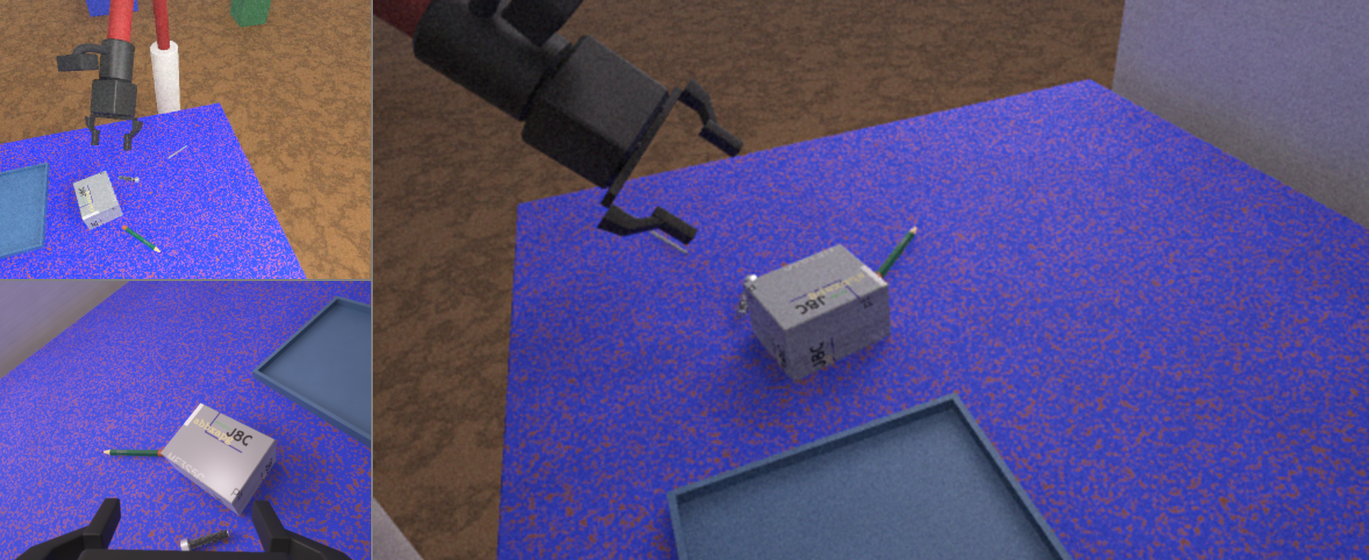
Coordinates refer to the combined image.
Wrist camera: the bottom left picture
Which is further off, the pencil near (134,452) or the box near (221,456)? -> The pencil
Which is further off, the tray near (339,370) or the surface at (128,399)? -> The surface at (128,399)
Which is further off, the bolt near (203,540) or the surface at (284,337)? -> The surface at (284,337)
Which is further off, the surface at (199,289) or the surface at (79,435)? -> The surface at (199,289)
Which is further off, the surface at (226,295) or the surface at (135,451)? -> The surface at (226,295)
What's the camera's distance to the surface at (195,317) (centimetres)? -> ~40.0 centimeters
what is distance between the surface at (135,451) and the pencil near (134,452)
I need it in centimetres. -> ~0.1 centimeters
